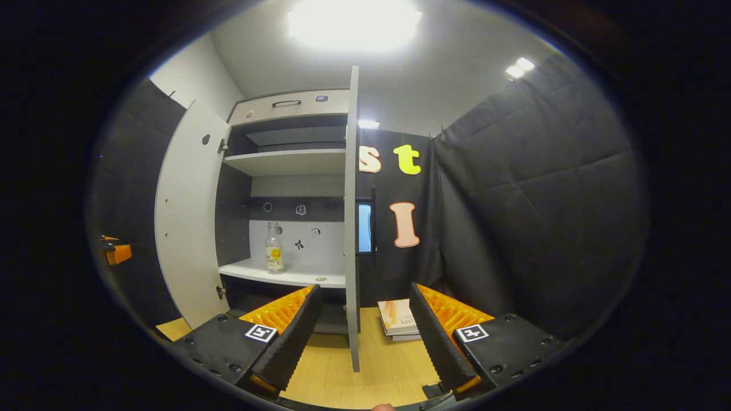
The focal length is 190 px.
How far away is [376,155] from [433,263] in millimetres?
931

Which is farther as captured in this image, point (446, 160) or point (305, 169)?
point (446, 160)

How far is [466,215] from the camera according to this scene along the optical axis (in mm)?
980

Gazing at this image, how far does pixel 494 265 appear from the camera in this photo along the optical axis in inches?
27.97

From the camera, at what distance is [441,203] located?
46.99 inches

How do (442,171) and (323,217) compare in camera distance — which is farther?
(442,171)

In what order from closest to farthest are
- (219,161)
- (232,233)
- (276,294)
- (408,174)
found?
(219,161) → (232,233) → (276,294) → (408,174)

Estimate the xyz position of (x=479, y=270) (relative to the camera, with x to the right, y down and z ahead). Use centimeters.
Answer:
(63.1, 38.1, 80.3)

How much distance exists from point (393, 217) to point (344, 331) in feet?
2.652

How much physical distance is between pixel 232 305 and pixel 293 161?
0.702 metres

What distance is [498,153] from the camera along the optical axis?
2.292 feet

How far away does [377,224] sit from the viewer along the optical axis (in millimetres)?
1082

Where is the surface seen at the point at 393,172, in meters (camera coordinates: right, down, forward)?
(0.203, -0.291, 1.223)

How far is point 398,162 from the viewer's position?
1.257 metres

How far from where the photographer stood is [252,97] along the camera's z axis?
0.519 m

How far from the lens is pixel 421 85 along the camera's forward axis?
62.82 inches

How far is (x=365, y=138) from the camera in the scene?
4.133 feet

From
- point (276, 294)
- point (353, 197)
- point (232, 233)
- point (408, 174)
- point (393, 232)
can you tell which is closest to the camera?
point (353, 197)

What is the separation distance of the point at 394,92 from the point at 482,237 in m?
2.061

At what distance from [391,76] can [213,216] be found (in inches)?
84.72

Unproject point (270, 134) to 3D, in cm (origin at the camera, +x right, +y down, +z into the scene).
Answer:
(-41.0, -36.9, 65.4)

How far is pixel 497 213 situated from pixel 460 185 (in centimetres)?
37.0

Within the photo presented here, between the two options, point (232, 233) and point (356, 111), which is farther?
point (232, 233)
